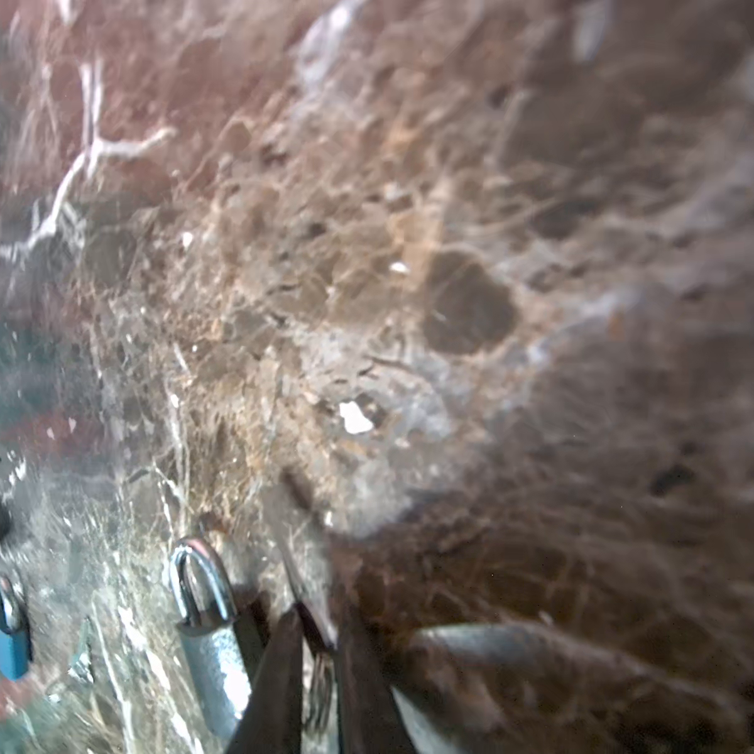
Which way is the padlock at [220, 634] from the hand, and how far along each of the hand's axes, in cm?
=> 2.5 centimeters left, 1.8 centimeters down, 1.3 centimeters forward
